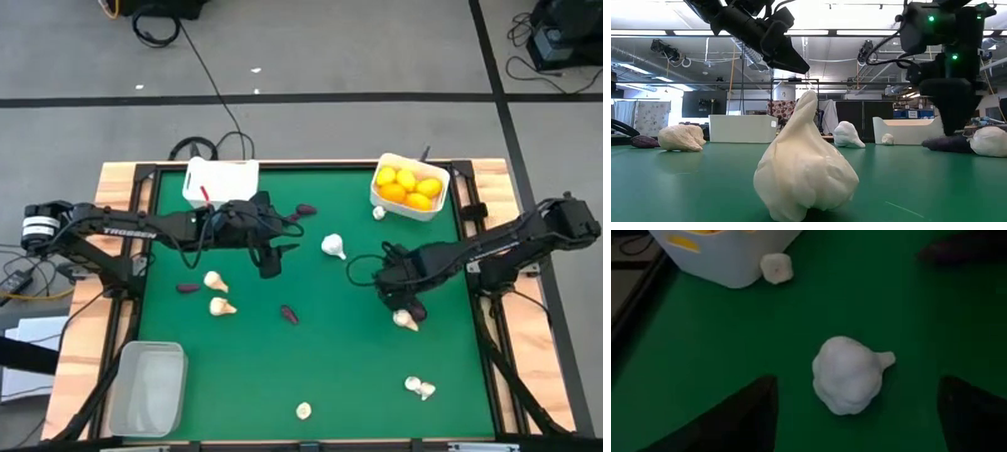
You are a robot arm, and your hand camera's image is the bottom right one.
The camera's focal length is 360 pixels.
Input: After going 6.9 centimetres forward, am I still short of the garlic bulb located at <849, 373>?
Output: yep
